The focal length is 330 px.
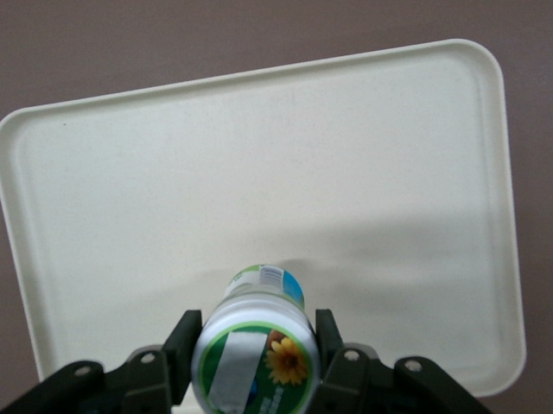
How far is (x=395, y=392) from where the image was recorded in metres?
0.10

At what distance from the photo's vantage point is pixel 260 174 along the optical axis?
0.863 ft

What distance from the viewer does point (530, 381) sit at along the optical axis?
26.8 centimetres

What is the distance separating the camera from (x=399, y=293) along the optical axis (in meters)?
0.27

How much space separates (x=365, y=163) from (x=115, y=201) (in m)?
0.20

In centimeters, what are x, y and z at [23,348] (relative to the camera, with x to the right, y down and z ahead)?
(-22.2, 12.2, 28.5)

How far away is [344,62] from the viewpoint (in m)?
0.25

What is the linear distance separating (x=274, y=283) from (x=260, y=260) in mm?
87

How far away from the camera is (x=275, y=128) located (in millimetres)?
260

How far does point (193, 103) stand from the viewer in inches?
10.28

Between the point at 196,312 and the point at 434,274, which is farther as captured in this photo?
the point at 434,274

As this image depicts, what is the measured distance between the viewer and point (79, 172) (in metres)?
0.27

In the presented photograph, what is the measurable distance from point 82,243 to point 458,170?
0.31 meters

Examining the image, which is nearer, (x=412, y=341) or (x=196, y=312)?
(x=196, y=312)

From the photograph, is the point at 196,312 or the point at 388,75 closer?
the point at 196,312

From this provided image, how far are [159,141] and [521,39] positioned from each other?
286 millimetres

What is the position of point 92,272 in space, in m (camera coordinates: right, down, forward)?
(-0.157, 0.055, 0.276)
